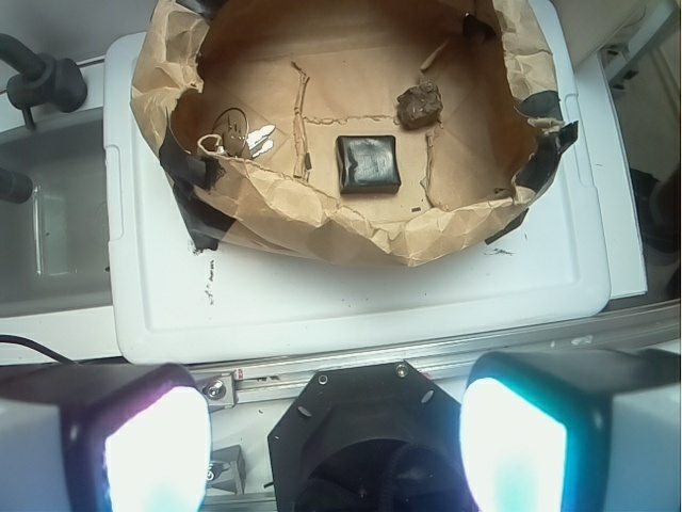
- the brown lumpy rock located at x=421, y=105 z distance from camera: 10.7 in
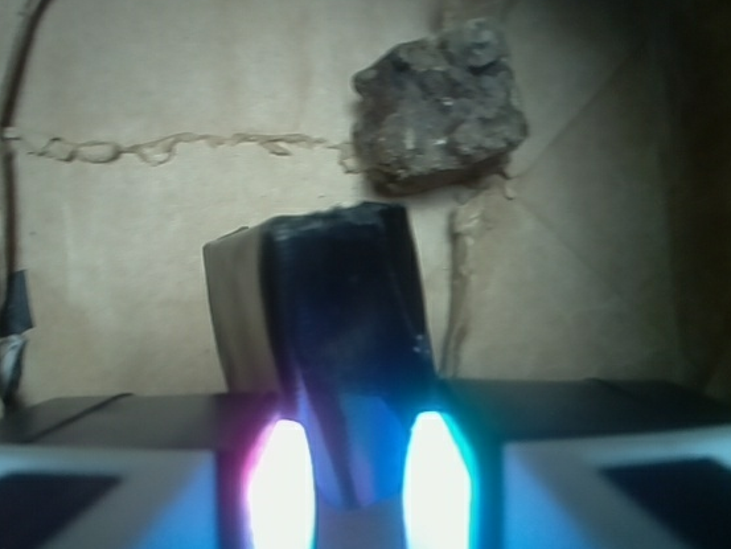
- the rough brown rock located at x=440, y=105 z distance from camera: 3.1 in
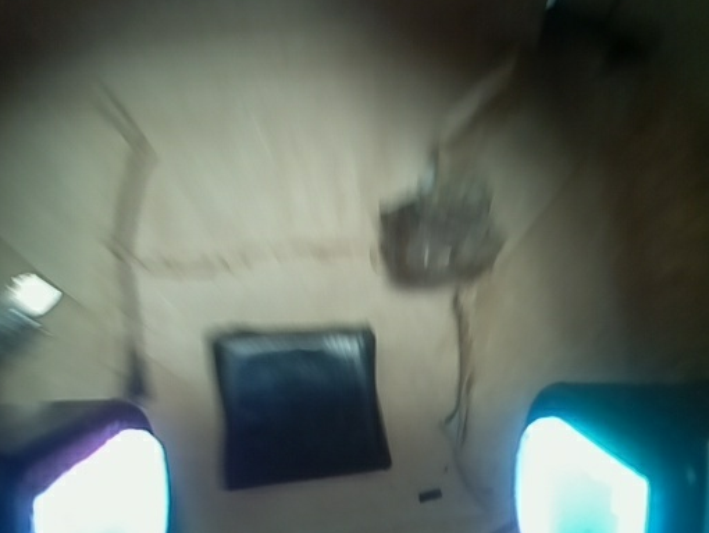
- the black box located at x=298, y=405 z distance from camera: 5.4 in
